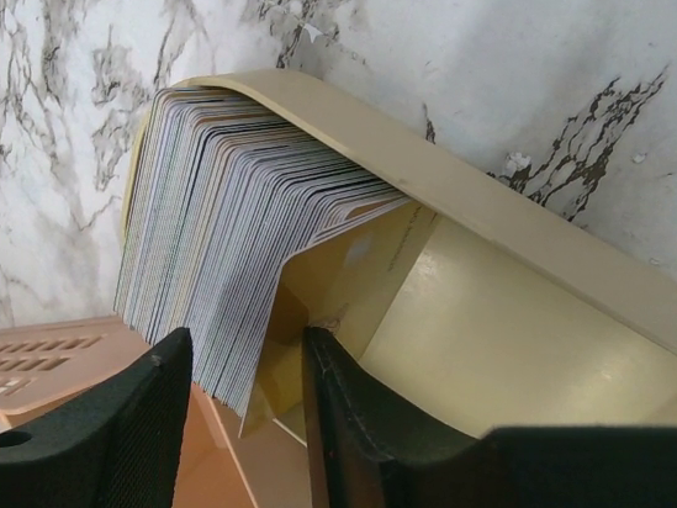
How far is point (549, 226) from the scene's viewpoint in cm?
14.7

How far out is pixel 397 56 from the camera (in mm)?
165

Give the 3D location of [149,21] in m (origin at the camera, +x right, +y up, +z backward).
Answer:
(-0.072, 0.089, -0.199)

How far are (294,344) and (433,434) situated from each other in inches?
3.38

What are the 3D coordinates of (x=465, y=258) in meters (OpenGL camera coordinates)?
(0.040, -0.002, -0.177)

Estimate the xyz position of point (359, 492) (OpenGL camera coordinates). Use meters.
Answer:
(0.002, -0.028, -0.063)

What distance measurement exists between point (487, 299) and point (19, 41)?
235mm

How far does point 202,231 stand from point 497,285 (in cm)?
9.4

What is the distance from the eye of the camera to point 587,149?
15.3 cm

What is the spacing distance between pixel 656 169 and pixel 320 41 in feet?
0.34

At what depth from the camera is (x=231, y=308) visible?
0.482 ft

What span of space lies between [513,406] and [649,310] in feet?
0.23

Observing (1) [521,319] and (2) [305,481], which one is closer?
(1) [521,319]

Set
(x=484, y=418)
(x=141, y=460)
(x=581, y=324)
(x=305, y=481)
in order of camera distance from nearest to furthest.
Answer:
(x=141, y=460) < (x=581, y=324) < (x=484, y=418) < (x=305, y=481)

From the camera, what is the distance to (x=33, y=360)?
25.2 centimetres

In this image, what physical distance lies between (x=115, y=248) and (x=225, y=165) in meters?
0.15

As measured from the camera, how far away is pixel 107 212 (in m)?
0.25

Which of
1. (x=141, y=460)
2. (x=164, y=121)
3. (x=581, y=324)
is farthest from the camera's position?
(x=581, y=324)

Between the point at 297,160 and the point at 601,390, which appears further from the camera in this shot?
the point at 601,390

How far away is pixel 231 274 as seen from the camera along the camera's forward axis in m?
0.14

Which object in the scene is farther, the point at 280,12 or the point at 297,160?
the point at 280,12

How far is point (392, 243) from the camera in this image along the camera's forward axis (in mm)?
158

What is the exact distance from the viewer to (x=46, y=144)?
0.25m
